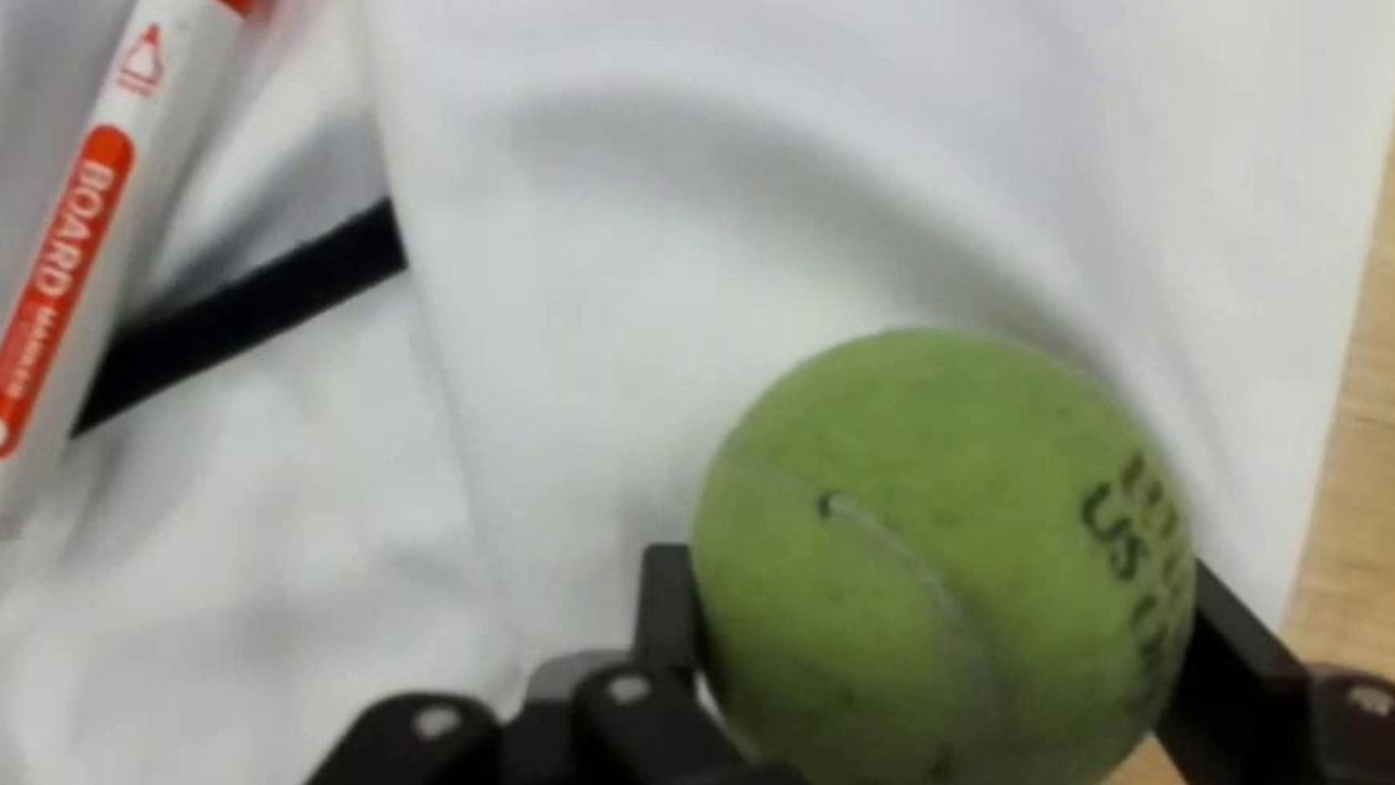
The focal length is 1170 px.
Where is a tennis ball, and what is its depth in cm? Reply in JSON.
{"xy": [941, 575], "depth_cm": 11.9}
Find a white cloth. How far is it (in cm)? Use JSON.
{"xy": [621, 384], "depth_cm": 19.1}
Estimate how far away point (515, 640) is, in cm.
21.0
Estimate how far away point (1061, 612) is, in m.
0.121
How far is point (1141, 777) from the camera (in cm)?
23.7
